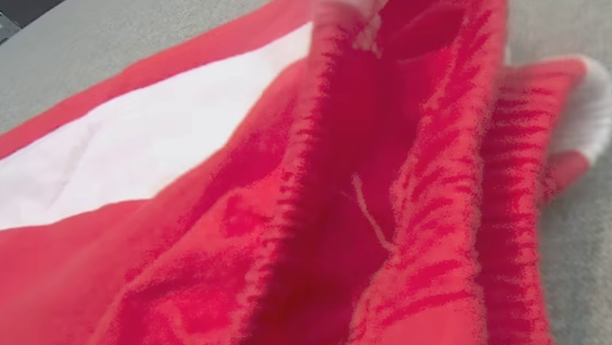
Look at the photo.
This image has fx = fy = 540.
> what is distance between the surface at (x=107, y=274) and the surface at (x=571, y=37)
11.4 cm.
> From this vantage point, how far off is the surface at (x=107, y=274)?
12.7 cm.
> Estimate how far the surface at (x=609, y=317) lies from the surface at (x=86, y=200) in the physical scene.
13.9 cm.
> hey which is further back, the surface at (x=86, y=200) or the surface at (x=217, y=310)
The surface at (x=86, y=200).
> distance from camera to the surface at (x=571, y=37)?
10.9 cm.
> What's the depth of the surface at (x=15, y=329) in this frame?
13.5 cm.
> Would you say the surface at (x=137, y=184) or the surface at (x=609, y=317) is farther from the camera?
The surface at (x=137, y=184).
